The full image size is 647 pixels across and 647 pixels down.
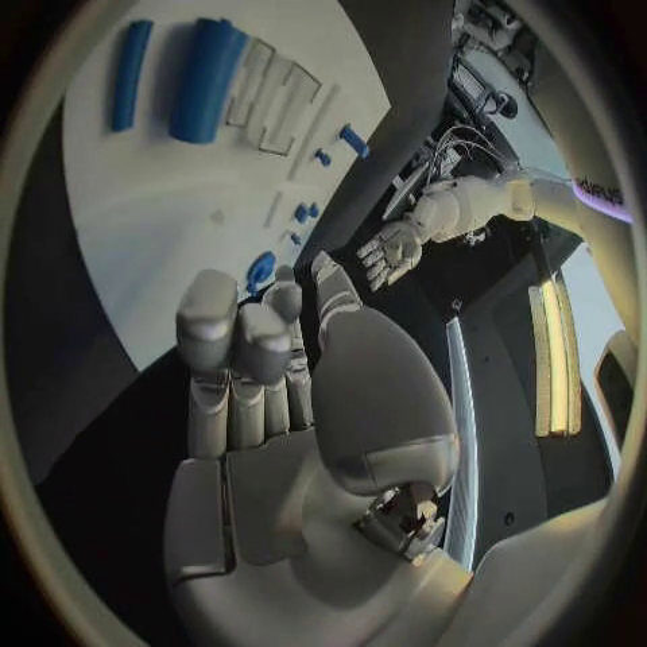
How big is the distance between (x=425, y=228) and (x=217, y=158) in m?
0.423

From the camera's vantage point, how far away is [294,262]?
451mm

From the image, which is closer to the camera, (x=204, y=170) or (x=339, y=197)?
(x=204, y=170)

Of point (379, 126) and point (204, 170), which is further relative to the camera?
point (379, 126)

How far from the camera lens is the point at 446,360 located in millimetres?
2254

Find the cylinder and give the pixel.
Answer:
(206, 82)

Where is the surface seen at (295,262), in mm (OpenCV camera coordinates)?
(-59, -127, 460)

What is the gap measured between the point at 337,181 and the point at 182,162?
0.916ft

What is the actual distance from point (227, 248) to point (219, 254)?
0.040 feet

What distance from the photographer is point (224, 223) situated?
6.77 inches

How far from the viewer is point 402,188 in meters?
1.374

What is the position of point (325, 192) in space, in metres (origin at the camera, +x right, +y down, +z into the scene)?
(0.013, -0.193, 0.300)

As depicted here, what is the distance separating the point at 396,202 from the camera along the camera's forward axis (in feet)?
4.968

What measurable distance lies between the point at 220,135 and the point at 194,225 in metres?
0.071

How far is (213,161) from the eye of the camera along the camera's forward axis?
111 mm

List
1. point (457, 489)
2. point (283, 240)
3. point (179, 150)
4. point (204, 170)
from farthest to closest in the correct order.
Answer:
1. point (457, 489)
2. point (283, 240)
3. point (204, 170)
4. point (179, 150)

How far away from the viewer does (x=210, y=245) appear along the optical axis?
0.581ft

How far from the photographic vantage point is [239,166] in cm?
13.5
